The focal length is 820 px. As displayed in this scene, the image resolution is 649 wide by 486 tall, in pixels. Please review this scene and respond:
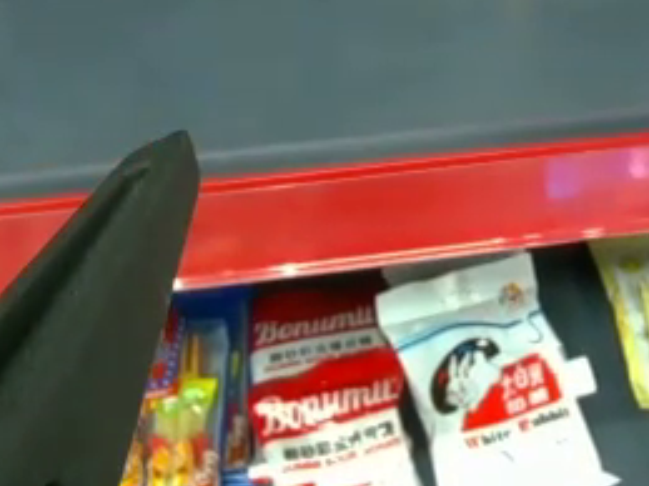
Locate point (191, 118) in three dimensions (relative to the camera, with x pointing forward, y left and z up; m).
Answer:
(0.333, 0.050, 0.049)

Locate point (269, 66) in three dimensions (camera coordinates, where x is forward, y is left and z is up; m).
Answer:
(0.355, 0.022, 0.075)

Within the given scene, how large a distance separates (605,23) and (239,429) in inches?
18.59

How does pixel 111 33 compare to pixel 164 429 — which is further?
pixel 164 429

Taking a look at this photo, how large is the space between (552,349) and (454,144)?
16.52 inches

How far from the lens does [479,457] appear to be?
0.65 meters

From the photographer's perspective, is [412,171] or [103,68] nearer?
[412,171]

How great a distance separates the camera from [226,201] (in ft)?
1.00

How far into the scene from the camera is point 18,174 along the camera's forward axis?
1.052 feet

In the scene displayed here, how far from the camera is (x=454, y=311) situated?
709 millimetres

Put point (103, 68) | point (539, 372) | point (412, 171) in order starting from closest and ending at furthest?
point (412, 171)
point (103, 68)
point (539, 372)

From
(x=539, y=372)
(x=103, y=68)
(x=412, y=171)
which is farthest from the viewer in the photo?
(x=539, y=372)

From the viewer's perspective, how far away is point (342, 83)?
339 millimetres

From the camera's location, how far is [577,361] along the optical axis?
0.68 meters

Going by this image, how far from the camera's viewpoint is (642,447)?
2.164ft

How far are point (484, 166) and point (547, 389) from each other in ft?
1.34

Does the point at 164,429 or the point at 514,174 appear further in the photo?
the point at 164,429

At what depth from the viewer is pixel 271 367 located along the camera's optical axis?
0.74 m

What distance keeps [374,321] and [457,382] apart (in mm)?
113

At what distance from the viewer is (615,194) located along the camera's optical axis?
0.30 meters

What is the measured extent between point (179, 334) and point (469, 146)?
1.594 ft

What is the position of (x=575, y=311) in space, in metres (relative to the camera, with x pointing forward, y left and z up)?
(0.750, -0.234, -0.064)

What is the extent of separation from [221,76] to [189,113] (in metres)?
0.03
